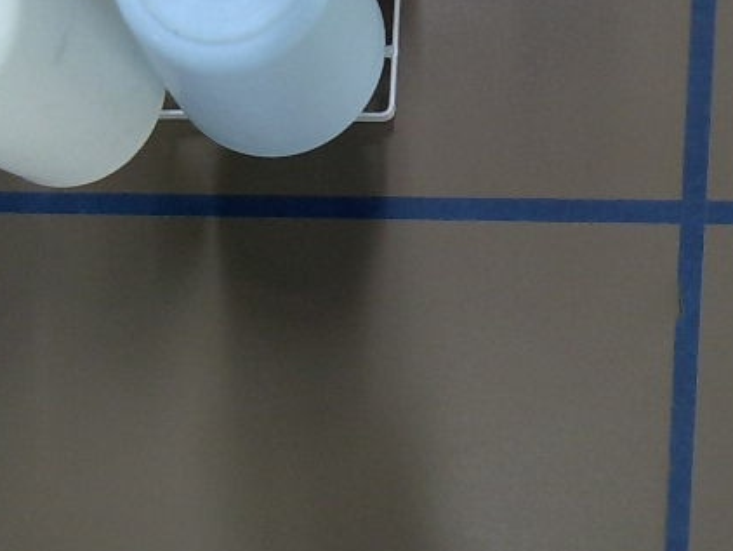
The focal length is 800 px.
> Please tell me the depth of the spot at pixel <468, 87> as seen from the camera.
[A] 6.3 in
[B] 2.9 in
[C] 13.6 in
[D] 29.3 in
[C] 13.6 in
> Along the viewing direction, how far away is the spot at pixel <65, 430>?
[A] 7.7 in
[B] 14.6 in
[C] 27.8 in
[B] 14.6 in
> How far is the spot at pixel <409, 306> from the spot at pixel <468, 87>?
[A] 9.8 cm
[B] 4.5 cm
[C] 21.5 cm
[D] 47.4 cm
[A] 9.8 cm
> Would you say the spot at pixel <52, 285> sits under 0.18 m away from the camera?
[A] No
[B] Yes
[A] No
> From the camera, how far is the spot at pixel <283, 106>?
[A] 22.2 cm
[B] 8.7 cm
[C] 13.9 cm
[A] 22.2 cm
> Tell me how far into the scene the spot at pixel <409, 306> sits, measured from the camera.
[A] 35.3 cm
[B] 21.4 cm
[A] 35.3 cm
